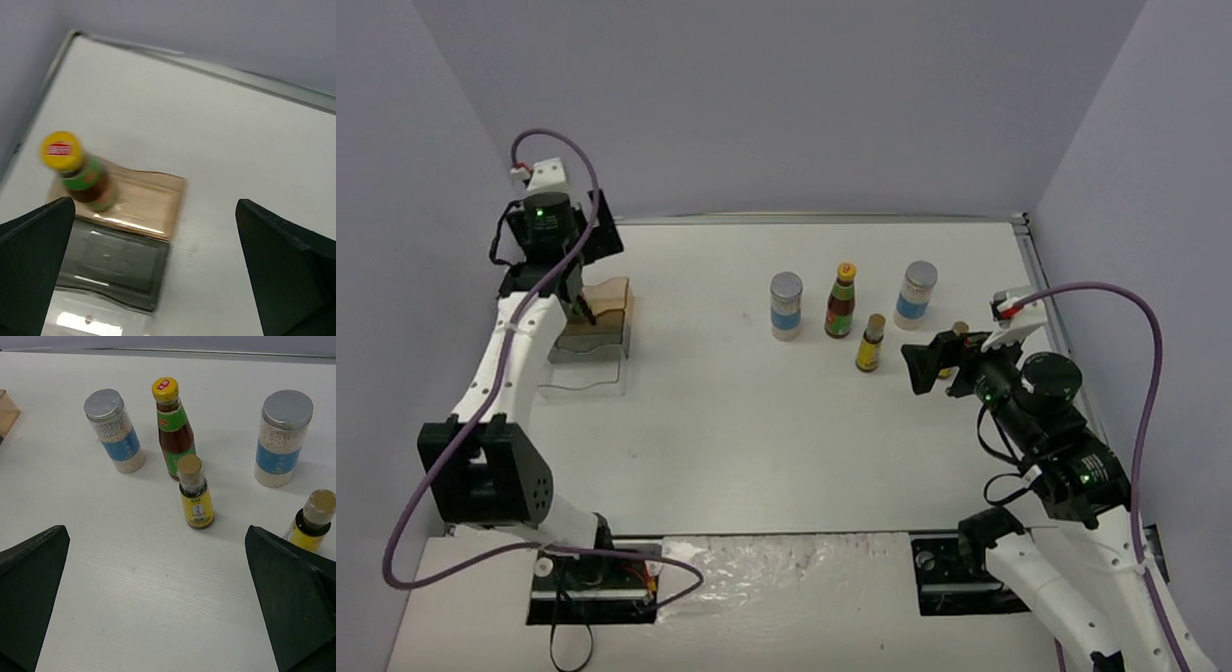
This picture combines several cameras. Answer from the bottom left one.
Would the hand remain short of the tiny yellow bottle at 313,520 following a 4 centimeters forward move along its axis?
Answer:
Yes
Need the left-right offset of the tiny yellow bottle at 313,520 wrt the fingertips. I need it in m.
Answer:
0.161 meters to the right, more or less.
